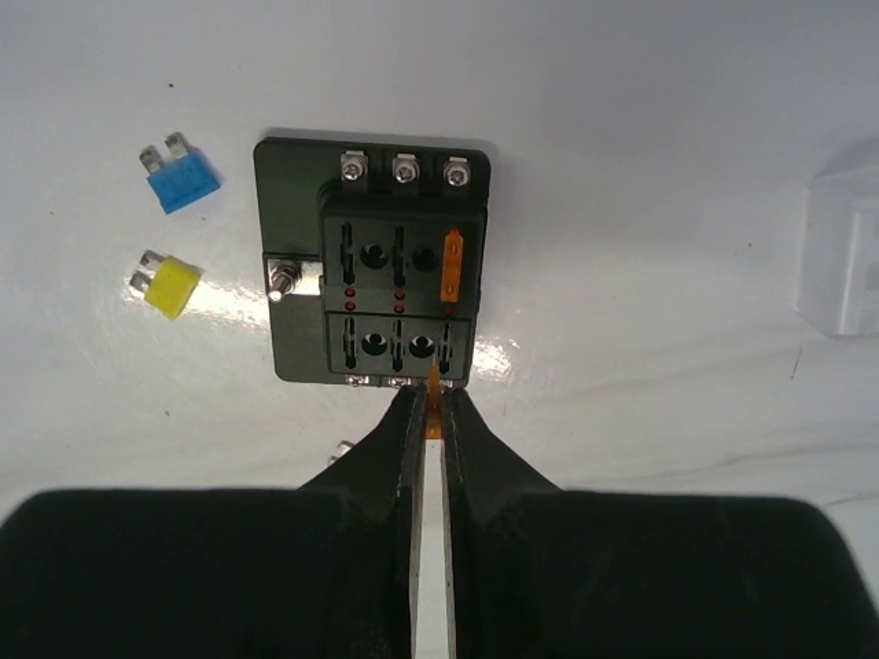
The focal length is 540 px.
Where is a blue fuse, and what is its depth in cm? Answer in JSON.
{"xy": [184, 179], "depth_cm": 16.3}
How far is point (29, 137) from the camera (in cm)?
16.0
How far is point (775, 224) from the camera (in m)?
0.171
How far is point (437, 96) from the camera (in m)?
0.153
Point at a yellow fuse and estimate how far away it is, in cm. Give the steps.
Pixel: (166, 280)
Endpoints: (136, 270), (189, 297)
Span in pixels = sqrt((189 - 136)**2 + (297 - 270)**2) = 59 px
True span ~ 2.0 cm
Distance from the camera = focal length * true span / span in pixels = 540 * 2.0 / 59 = 18.3 cm
